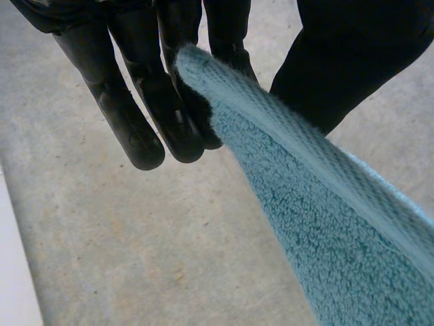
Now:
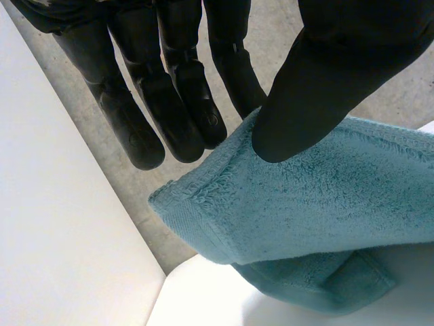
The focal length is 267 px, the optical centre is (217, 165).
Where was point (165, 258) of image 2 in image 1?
out of view
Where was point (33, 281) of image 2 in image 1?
out of view
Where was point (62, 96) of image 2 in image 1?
[45, 308]
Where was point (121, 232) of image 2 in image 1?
out of view
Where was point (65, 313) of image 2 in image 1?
out of view
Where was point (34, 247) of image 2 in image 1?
out of view
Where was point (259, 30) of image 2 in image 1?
[243, 251]
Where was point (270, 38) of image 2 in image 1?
[254, 258]
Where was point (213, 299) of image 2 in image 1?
out of view
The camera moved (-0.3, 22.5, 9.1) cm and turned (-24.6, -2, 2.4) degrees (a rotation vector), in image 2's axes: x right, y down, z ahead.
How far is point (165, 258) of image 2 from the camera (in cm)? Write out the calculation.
In image 1: out of view, so can't triangulate
Estimated depth ≈ 65.5 cm
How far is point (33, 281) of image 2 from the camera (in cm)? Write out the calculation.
In image 1: out of view, so can't triangulate
Estimated depth ≈ 31.3 cm
